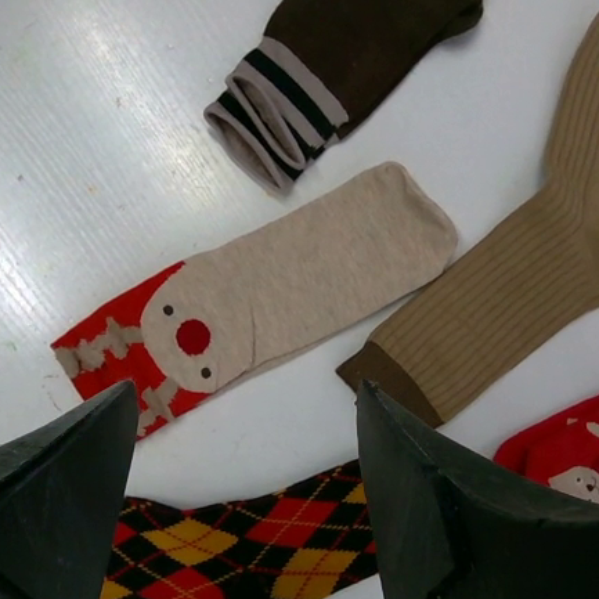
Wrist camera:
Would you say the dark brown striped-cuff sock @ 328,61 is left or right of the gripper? right
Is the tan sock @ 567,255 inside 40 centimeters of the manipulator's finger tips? yes
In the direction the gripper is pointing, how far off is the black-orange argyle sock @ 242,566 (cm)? 2.3 centimeters
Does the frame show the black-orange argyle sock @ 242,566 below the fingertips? yes
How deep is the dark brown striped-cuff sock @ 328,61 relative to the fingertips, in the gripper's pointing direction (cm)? 25.3 centimeters
